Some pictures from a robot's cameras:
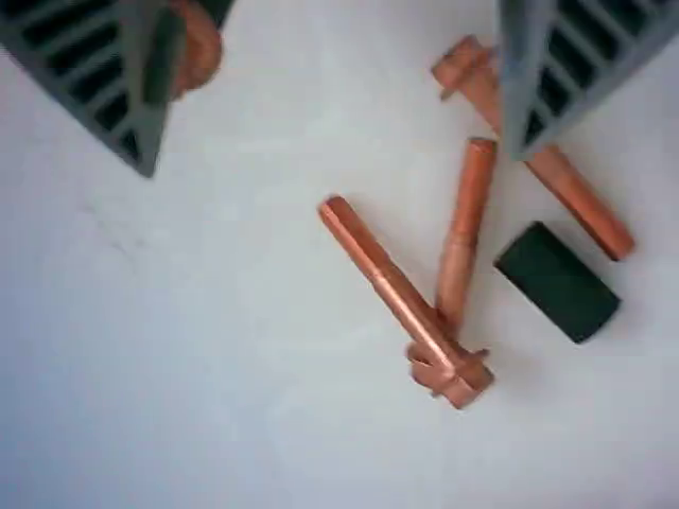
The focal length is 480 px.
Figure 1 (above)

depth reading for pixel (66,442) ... 22.0 cm
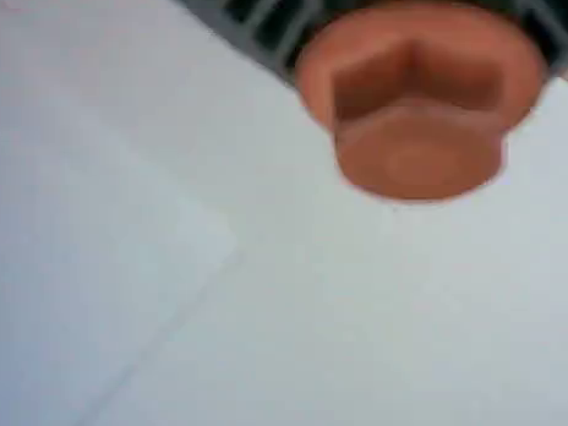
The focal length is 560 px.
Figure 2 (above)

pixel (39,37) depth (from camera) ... 24.7 cm
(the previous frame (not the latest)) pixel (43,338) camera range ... 22.8 cm
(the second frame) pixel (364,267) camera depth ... 25.0 cm
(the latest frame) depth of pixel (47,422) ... 25.6 cm
